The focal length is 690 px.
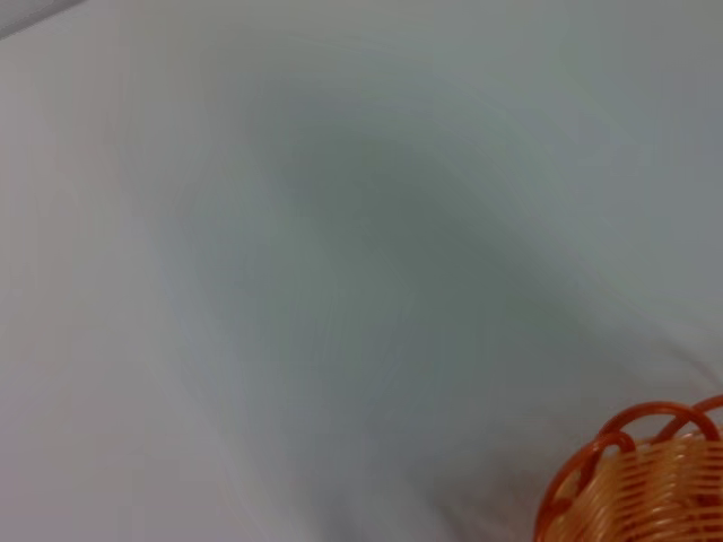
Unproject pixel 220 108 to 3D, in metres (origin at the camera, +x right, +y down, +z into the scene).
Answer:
(-0.053, -0.066, 0.278)

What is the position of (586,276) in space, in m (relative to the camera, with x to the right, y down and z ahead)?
(0.089, 0.001, 0.263)

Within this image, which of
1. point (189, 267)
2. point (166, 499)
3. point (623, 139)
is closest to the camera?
point (166, 499)

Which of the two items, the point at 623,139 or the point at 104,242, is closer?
the point at 104,242

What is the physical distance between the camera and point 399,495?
0.217m

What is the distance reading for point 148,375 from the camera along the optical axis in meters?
0.225

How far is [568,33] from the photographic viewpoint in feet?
1.062

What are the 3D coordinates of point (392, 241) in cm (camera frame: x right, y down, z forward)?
(1.5, -1.2, 25.9)

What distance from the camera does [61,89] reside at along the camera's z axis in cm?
27.3

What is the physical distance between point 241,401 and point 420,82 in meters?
0.158

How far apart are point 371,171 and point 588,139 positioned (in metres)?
0.097

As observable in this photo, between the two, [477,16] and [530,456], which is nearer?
[530,456]

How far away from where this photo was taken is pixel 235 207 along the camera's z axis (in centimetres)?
25.8

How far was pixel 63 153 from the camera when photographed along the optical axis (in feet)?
0.851

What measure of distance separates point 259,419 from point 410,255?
8.2 centimetres

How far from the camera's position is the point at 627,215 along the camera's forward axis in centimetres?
27.9

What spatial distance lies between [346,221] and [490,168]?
66mm

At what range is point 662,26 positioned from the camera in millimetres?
334

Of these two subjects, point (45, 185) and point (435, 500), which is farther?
point (45, 185)

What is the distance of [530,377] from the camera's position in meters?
0.241

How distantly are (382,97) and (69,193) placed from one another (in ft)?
0.426

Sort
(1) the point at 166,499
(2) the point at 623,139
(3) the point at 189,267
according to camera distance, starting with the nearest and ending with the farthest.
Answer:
(1) the point at 166,499
(3) the point at 189,267
(2) the point at 623,139
